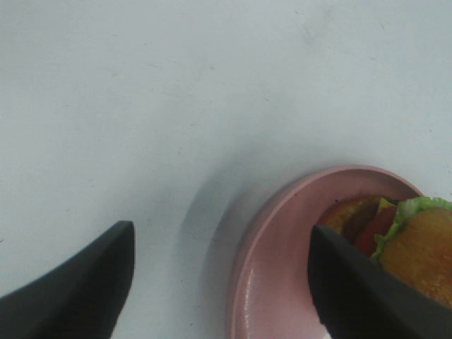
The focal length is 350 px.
- From the fingertips, how far forward (along the gripper axis) is the burger @ <404, 236>? Tell me briefly.
- Roughly 77 millimeters ahead of the tips.
- From the fingertips, how far forward (along the gripper axis) is the pink plate @ <270, 305>? Tell me briefly.
- Roughly 89 millimeters ahead of the tips.
- Sideways, where's the burger @ <404, 236> compared to the fingertips? Answer in a sentence.
- My estimate is 107 millimeters right.
- Camera view: the pink plate @ <270, 305> left or right of the gripper? Answer in a sentence.
- That's right.
- Is moving up or moving down in the wrist cam view what aims the gripper at the pink plate @ <270, 305>? Answer in a sentence.
- Head down to aim at the pink plate @ <270, 305>.
